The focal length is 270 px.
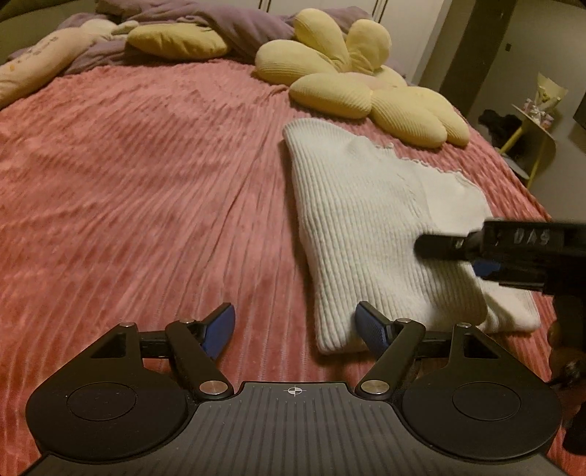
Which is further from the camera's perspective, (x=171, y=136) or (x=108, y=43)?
(x=108, y=43)

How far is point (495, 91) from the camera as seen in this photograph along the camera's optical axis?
6.345 feet

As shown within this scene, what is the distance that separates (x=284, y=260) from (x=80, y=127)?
1.181ft

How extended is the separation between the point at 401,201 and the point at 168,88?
0.456 meters

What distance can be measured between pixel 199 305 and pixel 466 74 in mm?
3816

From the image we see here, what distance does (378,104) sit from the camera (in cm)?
44.6

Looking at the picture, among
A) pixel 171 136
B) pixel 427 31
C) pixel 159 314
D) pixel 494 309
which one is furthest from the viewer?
pixel 427 31

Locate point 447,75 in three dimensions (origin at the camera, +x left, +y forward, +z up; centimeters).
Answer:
(-213.3, 283.8, 231.7)

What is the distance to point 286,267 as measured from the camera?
19.9 centimetres

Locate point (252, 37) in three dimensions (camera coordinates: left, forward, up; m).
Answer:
(0.104, 0.550, 0.521)

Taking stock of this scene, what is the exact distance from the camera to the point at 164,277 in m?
0.169

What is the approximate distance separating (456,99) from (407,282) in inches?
144.36

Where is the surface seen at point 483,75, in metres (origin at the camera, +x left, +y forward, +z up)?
(-2.153, 2.108, 1.884)

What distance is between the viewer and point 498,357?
6.1cm

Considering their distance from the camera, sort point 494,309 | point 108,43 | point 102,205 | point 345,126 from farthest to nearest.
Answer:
point 108,43 → point 345,126 → point 102,205 → point 494,309

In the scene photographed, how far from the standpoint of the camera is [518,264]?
0.358 feet

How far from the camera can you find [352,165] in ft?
0.749

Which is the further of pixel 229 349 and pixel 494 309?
pixel 494 309

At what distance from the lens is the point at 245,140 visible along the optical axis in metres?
0.322

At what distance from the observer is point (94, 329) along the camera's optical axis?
0.132 metres

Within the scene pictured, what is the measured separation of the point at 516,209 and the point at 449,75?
12.185ft

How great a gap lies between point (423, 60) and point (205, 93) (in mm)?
2021

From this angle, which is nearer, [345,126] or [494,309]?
[494,309]
